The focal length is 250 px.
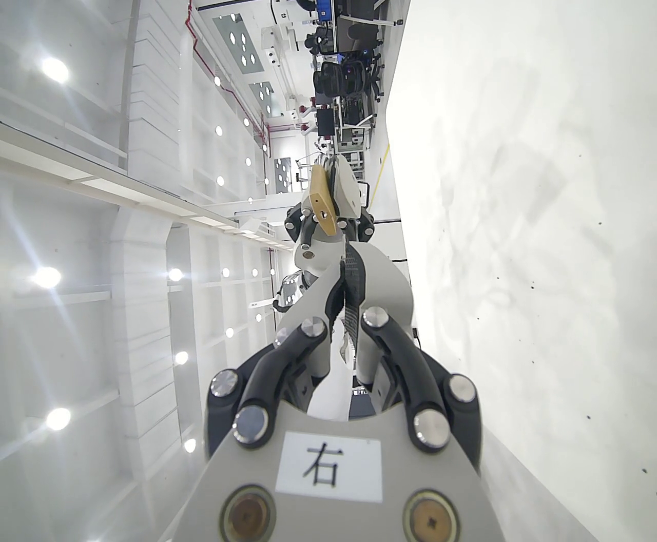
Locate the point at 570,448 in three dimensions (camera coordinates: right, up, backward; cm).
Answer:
(17.2, -13.9, -16.0)

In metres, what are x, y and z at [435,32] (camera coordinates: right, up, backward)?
(0.123, 0.272, -0.282)

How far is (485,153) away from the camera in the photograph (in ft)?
0.744

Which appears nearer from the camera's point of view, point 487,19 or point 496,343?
point 487,19

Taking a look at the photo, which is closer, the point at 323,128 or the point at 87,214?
the point at 87,214

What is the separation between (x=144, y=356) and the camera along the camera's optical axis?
11.299ft

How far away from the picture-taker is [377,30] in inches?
126.79

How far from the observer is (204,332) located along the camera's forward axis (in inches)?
186.01

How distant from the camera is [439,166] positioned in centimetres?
33.2

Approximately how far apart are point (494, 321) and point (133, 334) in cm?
442.3

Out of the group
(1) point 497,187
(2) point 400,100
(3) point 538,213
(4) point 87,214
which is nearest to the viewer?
(3) point 538,213

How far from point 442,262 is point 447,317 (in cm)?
8.5

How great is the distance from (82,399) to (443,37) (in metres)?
4.541

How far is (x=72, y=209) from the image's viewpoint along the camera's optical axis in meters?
2.864

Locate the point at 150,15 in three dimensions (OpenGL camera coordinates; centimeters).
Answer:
(-293.7, 387.1, -348.7)

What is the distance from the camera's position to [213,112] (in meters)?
5.304

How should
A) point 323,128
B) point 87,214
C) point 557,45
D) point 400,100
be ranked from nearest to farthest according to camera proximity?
point 557,45
point 400,100
point 87,214
point 323,128

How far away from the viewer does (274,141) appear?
6.590 meters

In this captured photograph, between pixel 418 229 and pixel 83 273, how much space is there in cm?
421.0

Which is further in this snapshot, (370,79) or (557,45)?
(370,79)

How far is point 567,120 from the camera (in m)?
0.138

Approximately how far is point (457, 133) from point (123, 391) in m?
4.690
